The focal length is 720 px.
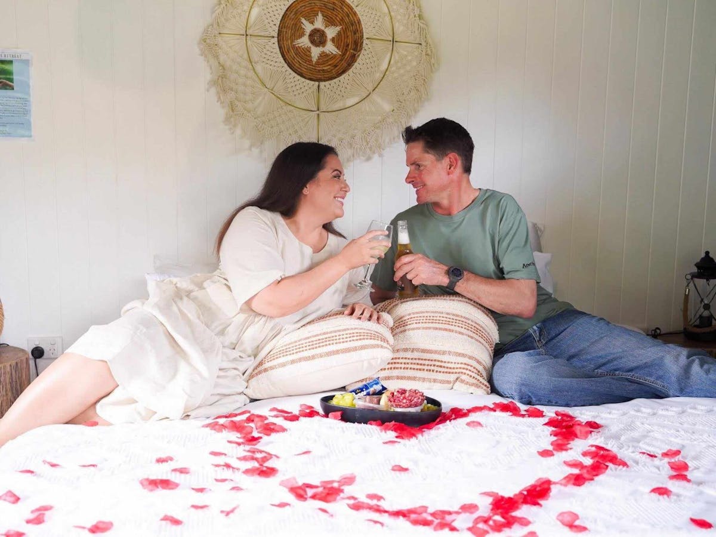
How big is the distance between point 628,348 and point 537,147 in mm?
1250

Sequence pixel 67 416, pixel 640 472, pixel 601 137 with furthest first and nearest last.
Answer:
1. pixel 601 137
2. pixel 67 416
3. pixel 640 472

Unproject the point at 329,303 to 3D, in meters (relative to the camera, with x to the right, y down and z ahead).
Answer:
(-0.09, 0.11, 2.33)

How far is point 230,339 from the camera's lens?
2152 millimetres

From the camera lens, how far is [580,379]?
2.03 meters

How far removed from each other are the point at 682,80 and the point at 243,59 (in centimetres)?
198

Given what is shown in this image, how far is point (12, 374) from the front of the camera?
2.49 metres

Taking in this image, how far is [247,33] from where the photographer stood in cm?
297

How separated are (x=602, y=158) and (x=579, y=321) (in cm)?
113

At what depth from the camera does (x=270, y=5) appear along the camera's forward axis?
2.97 metres

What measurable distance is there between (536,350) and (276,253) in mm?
862

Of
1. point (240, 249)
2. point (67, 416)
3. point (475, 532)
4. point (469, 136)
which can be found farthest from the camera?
point (469, 136)

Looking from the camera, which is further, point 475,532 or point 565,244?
point 565,244

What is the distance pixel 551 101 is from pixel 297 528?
100 inches

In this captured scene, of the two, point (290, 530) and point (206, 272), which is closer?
point (290, 530)

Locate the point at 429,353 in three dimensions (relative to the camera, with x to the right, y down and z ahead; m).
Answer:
(0.21, 0.25, 2.15)

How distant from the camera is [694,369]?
6.73 ft

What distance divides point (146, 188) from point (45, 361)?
824 mm

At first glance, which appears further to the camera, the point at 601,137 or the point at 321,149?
the point at 601,137

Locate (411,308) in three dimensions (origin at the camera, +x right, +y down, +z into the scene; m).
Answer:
(0.17, 0.13, 2.26)

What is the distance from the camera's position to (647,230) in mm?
3367

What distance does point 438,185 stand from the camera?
2543 millimetres

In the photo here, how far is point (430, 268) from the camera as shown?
2299mm
